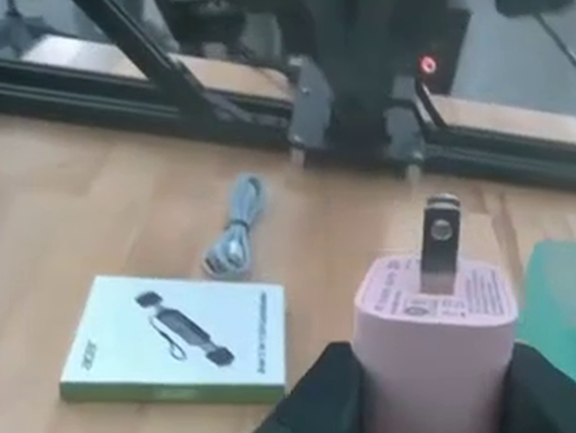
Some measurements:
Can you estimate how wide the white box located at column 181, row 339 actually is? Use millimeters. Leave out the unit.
116

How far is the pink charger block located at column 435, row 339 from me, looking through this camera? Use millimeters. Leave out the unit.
94

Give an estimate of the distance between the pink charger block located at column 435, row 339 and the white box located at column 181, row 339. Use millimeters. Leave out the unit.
276

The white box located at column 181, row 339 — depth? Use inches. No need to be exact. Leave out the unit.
13

